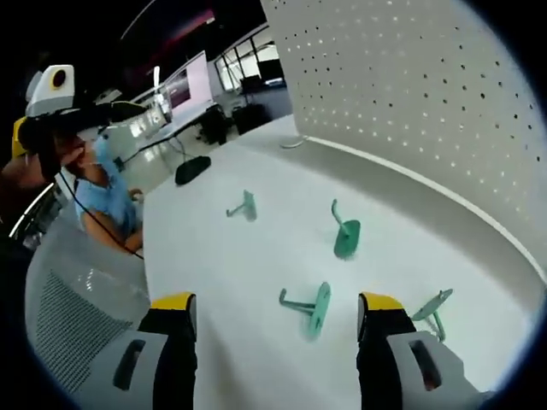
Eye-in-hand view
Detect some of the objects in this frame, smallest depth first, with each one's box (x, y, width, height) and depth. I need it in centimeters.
1. green metal hook: [279, 282, 52, 57], 11.8 cm
2. green metal hook: [331, 199, 30, 60], 16.7 cm
3. green metal hook: [226, 190, 31, 32], 24.5 cm
4. computer monitor: [258, 60, 26, 22], 217.3 cm
5. computer monitor: [241, 75, 22, 18], 225.8 cm
6. black office chair: [232, 103, 39, 32], 233.2 cm

